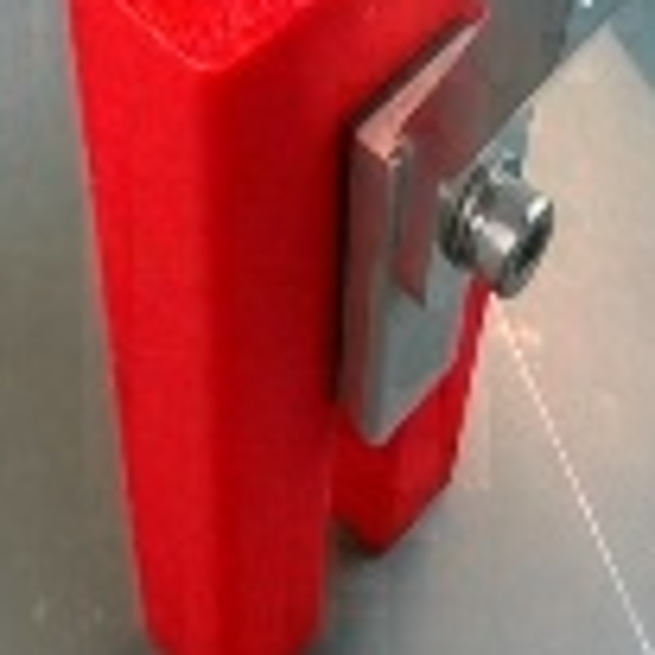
Question: depth from camera for the spot at pixel (359, 206)
A: 6.5 cm B: 12.7 cm
Answer: B

Question: Measure how far the spot at pixel (384, 321) and the spot at pixel (314, 22) are from each other.
A: 1.8 cm B: 3.4 cm
Answer: B

Question: Any idea how far the spot at pixel (556, 607) is from the spot at pixel (104, 473)?
A: 4.8 cm B: 29.8 cm C: 16.2 cm D: 8.8 cm
Answer: D

